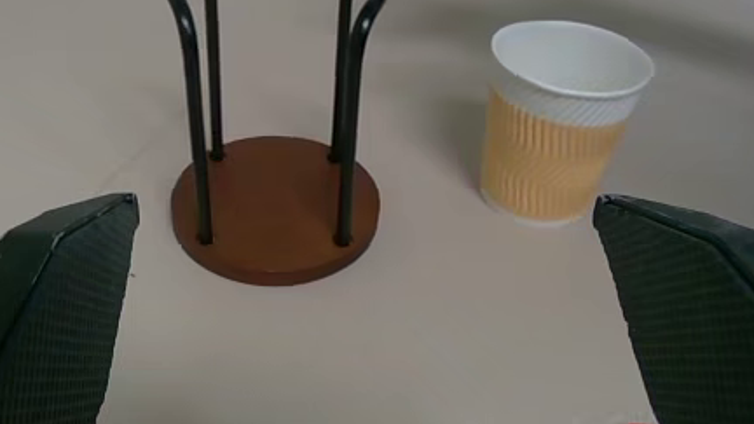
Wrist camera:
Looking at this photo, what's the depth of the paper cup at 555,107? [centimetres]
29.5 cm
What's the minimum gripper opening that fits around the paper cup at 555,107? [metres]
0.059 m
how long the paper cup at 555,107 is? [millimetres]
100 mm
